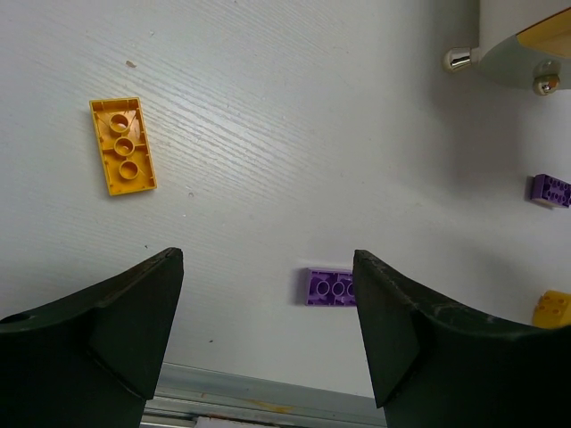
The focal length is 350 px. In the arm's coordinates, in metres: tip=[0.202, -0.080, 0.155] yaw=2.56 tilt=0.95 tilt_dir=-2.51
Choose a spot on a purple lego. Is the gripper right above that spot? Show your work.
Purple lego: at (332, 286)
Spot straight below the gripper: (192, 235)
Error right in the picture: about 0.118 m
Error up in the picture: about -0.048 m
Picture right, in the arm's axes = (cos(yaw), sin(yaw)) = (cos(2.56), sin(2.56)) = (-0.836, 0.549)
Picture up, in the arm's axes = (-sin(yaw), cos(yaw)) = (-0.549, -0.836)
Move = error right * picture right + error up * picture up = 0.118 * (-0.836, 0.549) + (-0.048) * (-0.549, -0.836) = (-0.072, 0.105) m
Goal = tip + move = (0.202, -0.080) + (-0.072, 0.105) = (0.130, 0.025) m
Length of the move = sqrt((-0.072)^2 + 0.105^2) = 0.127 m
Lined up (within 0.02 m)? 0.127 >= 0.02, so no
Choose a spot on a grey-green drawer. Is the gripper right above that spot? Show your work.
Grey-green drawer: at (522, 62)
Spot straight below the gripper: (192, 235)
Error right in the picture: about 0.285 m
Error up in the picture: about 0.158 m
Picture right, in the arm's axes = (cos(yaw), sin(yaw)) = (cos(2.56), sin(2.56)) = (-0.836, 0.549)
Picture up, in the arm's axes = (-sin(yaw), cos(yaw)) = (-0.549, -0.836)
Move = error right * picture right + error up * picture up = 0.285 * (-0.836, 0.549) + 0.158 * (-0.549, -0.836) = (-0.325, 0.024) m
Goal = tip + move = (0.202, -0.080) + (-0.325, 0.024) = (-0.123, -0.056) m
Length of the move = sqrt((-0.325)^2 + 0.024^2) = 0.326 m
Lined up (within 0.02 m)? 0.326 >= 0.02, so no
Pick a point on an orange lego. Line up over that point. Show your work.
Orange lego: at (123, 145)
Spot straight below the gripper: (192, 235)
Error right in the picture: about -0.051 m
Error up in the picture: about 0.066 m
Picture right, in the arm's axes = (cos(yaw), sin(yaw)) = (cos(2.56), sin(2.56)) = (-0.836, 0.549)
Picture up, in the arm's axes = (-sin(yaw), cos(yaw)) = (-0.549, -0.836)
Move = error right * picture right + error up * picture up = -0.051 * (-0.836, 0.549) + 0.066 * (-0.549, -0.836) = (0.006, -0.083) m
Goal = tip + move = (0.202, -0.080) + (0.006, -0.083) = (0.208, -0.163) m
Length of the move = sqrt(0.006^2 + (-0.083)^2) = 0.083 m
Already lined up (within 0.02 m)? 0.083 >= 0.02, so no
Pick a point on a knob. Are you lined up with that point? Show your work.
Knob: at (457, 60)
Spot straight below the gripper: (192, 235)
Error right in the picture: about 0.265 m
Error up in the picture: about 0.176 m
Picture right, in the arm's axes = (cos(yaw), sin(yaw)) = (cos(2.56), sin(2.56)) = (-0.836, 0.549)
Picture up, in the arm's axes = (-sin(yaw), cos(yaw)) = (-0.549, -0.836)
Move = error right * picture right + error up * picture up = 0.265 * (-0.836, 0.549) + 0.176 * (-0.549, -0.836) = (-0.318, -0.002) m
Goal = tip + move = (0.202, -0.080) + (-0.318, -0.002) = (-0.116, -0.082) m
Length of the move = sqrt((-0.318)^2 + (-0.002)^2) = 0.318 m
Lined up (within 0.02 m)? 0.318 >= 0.02, so no
